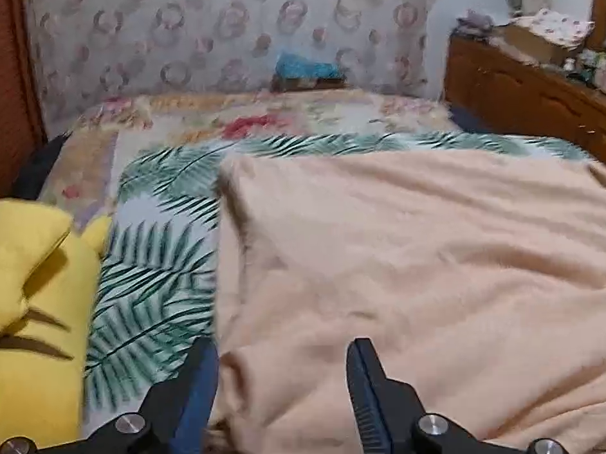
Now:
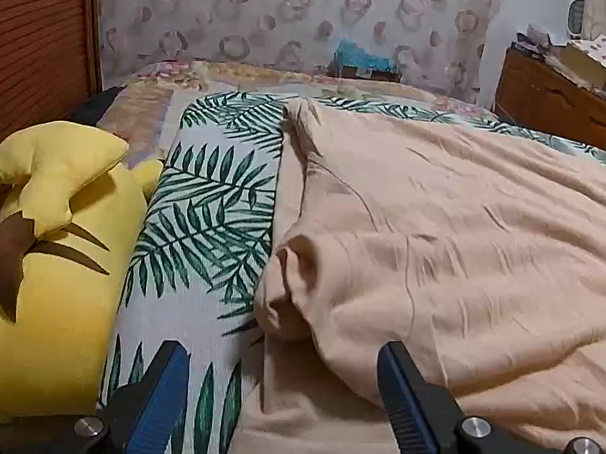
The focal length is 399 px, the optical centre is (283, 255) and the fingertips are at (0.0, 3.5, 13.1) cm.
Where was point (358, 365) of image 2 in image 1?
out of view
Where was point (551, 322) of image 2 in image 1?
[514, 372]
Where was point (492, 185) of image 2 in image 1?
[443, 218]
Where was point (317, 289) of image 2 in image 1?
[250, 409]
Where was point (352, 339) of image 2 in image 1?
[292, 451]
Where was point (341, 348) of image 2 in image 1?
out of view
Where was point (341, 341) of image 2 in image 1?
out of view
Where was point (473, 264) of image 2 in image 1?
[424, 329]
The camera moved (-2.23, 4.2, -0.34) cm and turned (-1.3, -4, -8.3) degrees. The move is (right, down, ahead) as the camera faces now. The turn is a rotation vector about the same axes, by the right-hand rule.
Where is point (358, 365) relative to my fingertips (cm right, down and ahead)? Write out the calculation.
In image 1: out of view, so can't triangulate
Depth ≈ 14.5 cm
Right of the camera ≈ 2.8 cm
Down from the camera ≈ 4.2 cm
Offset = (right, down, depth) − fingertips = (2.8, 4.2, 14.5) − (0.0, 3.5, 13.1) = (2.8, 0.7, 1.4) cm
If I closed now, would that point be between the fingertips? maybe
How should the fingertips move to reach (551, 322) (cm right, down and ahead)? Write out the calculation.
In image 1: (514, 372)
Lens distortion: too large to triangulate
Depth ≈ 18.2 cm
Right of the camera ≈ 14.8 cm
Down from the camera ≈ 3.7 cm
Offset = (right, down, depth) − fingertips = (14.8, 3.7, 18.2) − (0.0, 3.5, 13.1) = (14.8, 0.2, 5.1) cm
If I closed now, would that point be between the fingertips? no
